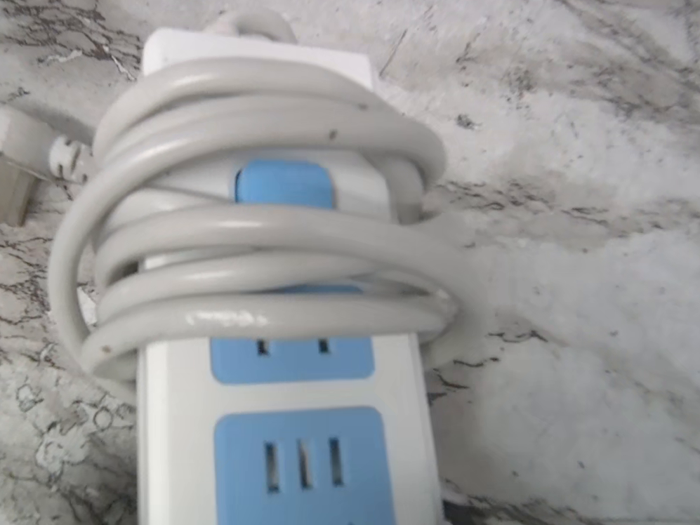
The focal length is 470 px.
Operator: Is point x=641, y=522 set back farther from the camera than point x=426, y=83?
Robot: no
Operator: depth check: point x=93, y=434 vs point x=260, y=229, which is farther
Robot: point x=93, y=434
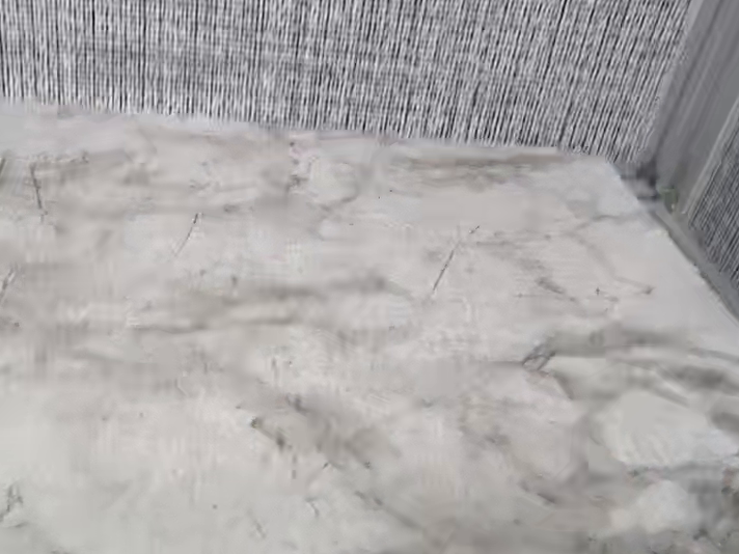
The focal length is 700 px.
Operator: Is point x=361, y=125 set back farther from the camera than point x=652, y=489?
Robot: yes
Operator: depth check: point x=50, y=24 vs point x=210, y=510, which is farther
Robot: point x=50, y=24
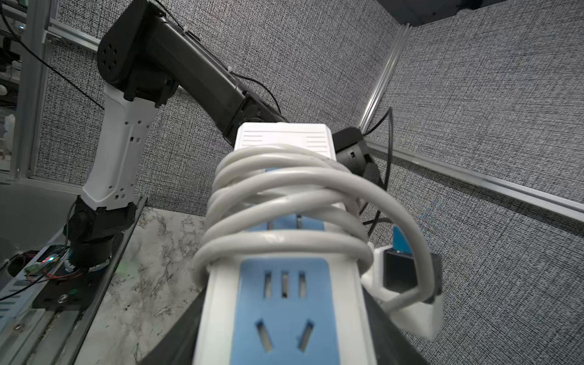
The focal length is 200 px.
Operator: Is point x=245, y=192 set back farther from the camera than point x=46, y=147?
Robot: no
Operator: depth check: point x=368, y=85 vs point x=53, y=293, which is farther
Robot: point x=368, y=85
